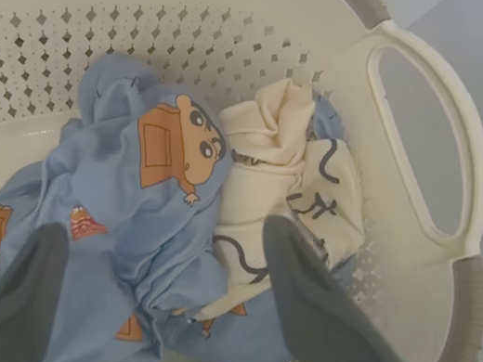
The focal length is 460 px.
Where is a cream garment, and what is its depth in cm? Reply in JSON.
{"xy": [293, 172], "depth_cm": 22.5}
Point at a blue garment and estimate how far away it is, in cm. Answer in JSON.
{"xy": [127, 179], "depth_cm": 21.3}
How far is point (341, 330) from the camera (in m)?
0.074
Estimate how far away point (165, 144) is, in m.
0.215
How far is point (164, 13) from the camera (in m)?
0.244
